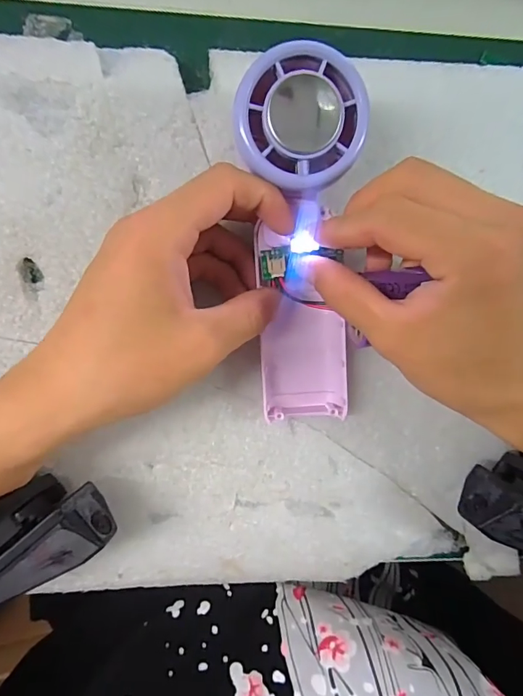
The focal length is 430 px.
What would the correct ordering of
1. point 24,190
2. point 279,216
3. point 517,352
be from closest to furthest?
point 517,352 < point 279,216 < point 24,190

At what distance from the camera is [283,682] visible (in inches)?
8.14

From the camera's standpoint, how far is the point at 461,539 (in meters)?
0.25

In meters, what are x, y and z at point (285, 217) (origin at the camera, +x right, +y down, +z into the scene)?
(0.011, -0.057, 0.188)

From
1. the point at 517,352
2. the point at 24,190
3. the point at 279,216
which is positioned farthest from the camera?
the point at 24,190

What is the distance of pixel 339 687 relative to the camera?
0.648 ft

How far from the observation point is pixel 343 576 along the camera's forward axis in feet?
0.79

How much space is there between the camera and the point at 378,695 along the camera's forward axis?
190 mm

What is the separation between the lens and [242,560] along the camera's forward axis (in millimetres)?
232

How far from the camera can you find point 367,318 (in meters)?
0.18

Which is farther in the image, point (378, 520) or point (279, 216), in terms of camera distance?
point (378, 520)

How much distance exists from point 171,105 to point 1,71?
8.3 centimetres

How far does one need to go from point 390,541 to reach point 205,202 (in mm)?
202

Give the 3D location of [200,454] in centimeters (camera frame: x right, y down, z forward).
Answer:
(-3.2, 5.6, 23.0)

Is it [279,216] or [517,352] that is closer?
[517,352]

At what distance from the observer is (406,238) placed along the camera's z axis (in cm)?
15.7

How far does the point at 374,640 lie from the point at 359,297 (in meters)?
0.16

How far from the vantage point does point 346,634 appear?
21.2cm

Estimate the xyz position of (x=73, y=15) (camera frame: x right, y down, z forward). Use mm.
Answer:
(-99, -175, 228)

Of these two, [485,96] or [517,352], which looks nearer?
[517,352]

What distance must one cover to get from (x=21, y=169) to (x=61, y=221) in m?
0.03

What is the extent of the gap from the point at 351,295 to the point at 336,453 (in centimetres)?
9.6

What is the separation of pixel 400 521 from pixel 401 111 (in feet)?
0.73
